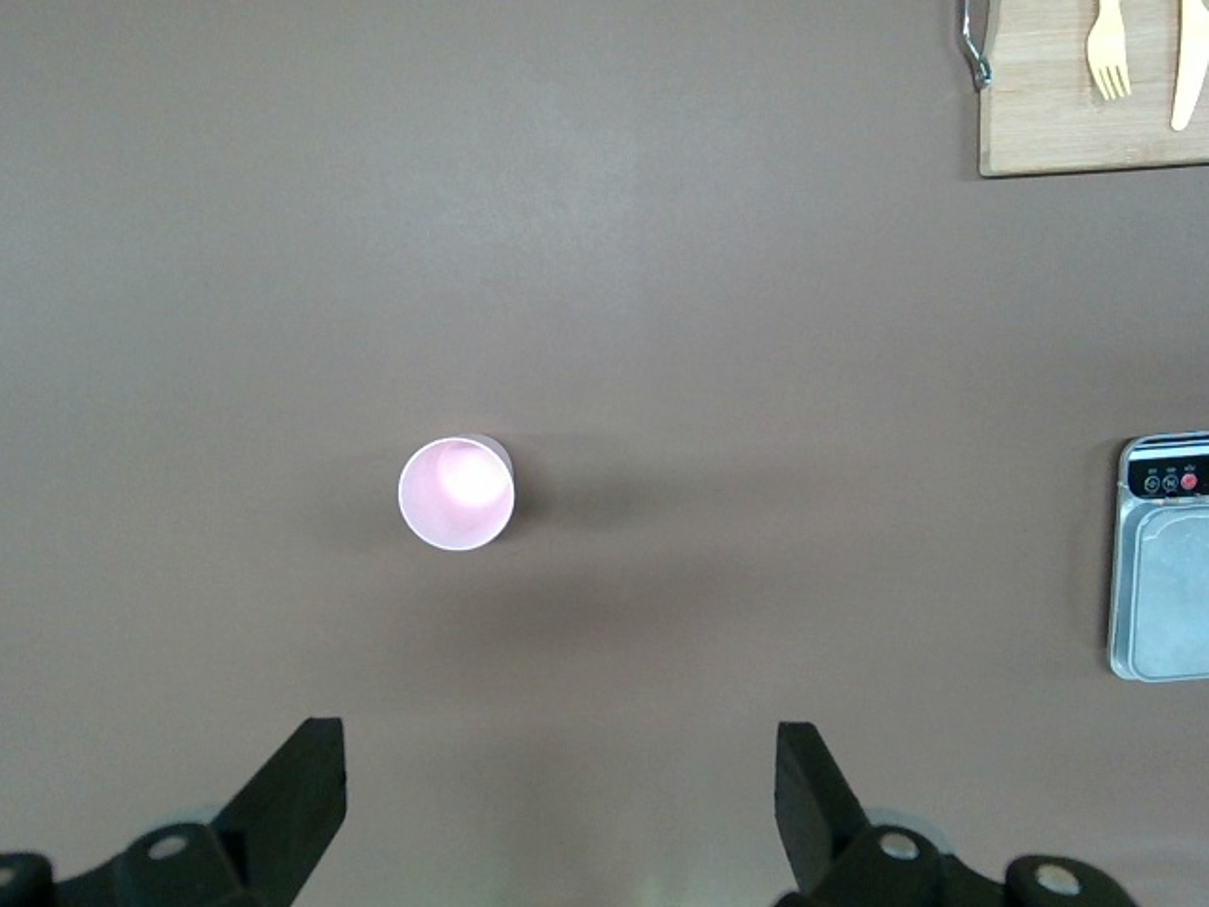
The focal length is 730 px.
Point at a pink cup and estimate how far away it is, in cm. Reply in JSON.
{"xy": [456, 482], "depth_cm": 55.1}
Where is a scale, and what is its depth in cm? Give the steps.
Location: (1160, 565)
Edges: (1158, 435), (1158, 681)
Apparent size = 681 - 435 = 246 px
Actual size: about 19.6 cm
Distance = focal length * actual size / apparent size = 730 * 19.6 / 246 = 58.2 cm
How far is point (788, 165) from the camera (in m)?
0.526
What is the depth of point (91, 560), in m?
0.564
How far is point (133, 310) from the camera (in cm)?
52.9
